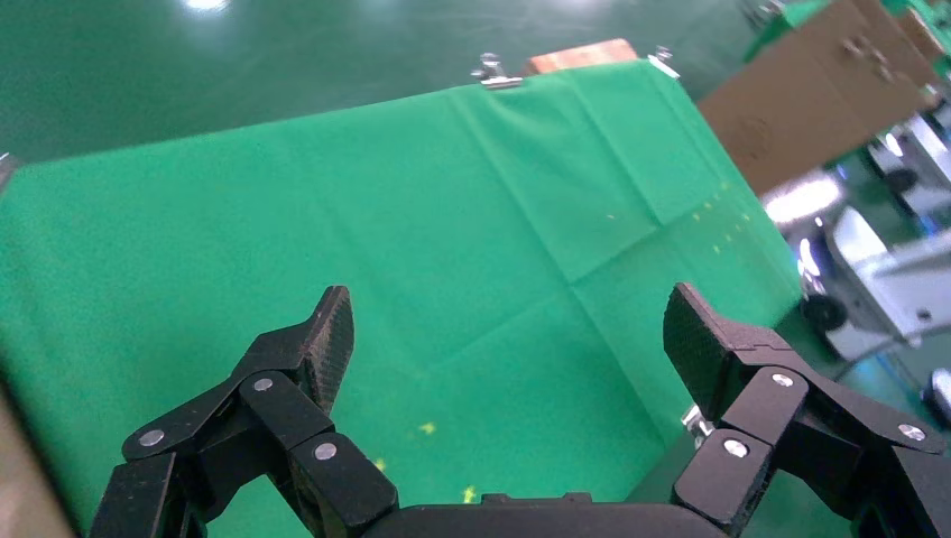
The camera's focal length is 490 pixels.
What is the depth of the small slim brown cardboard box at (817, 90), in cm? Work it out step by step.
Actual size ≈ 41.9 cm
Edge pixels: (782, 38), (855, 147)
Size in pixels = √((855 - 782)² + (147 - 38)²) = 131 px
Depth = focal length × actual size / size in pixels = 490 × 41.9 / 131 = 156.7 cm
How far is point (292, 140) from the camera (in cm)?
55.3
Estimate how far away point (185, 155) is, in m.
0.49
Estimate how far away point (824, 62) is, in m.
1.49
